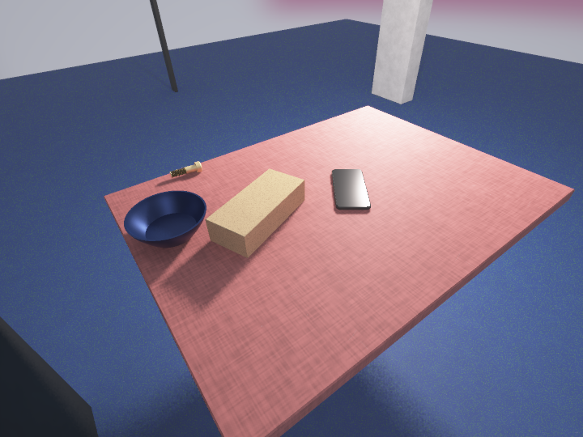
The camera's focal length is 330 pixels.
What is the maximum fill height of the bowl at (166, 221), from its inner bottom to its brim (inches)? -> 1.4 inches
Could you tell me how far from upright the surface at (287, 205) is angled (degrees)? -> 0 deg
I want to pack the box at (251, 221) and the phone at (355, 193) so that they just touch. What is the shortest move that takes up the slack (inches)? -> 2.4 inches
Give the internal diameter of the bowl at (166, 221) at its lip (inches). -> 5.3 inches
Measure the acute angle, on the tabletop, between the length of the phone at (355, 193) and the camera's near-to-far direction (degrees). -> 2 deg
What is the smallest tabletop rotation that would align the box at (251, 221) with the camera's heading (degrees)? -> 33 deg
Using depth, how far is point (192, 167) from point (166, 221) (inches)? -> 7.0 inches
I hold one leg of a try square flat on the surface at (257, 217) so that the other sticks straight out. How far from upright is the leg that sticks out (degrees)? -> 1 deg
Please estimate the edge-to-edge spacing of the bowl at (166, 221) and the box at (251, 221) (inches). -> 0.4 inches
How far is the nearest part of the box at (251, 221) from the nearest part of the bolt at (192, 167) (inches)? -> 6.7 inches
